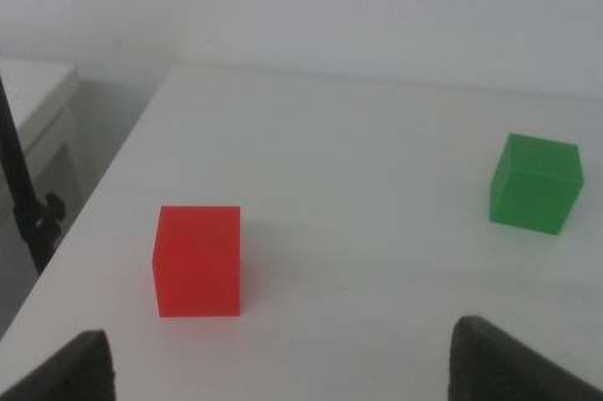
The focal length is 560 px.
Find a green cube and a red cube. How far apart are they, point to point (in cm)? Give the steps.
Green cube: at (537, 182), depth ≈ 40.1 cm
Red cube: at (198, 261), depth ≈ 31.8 cm
Difference across the image ≈ 23.7 cm
Depth difference = 40.1 − 31.8 = 8.3 cm
Total distance = √(difference across the image² + depth difference²) = √(23.7² + 8.3²) = 25.1 cm
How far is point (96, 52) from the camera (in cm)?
64.4
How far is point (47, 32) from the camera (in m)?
0.638
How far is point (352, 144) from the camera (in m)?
0.514
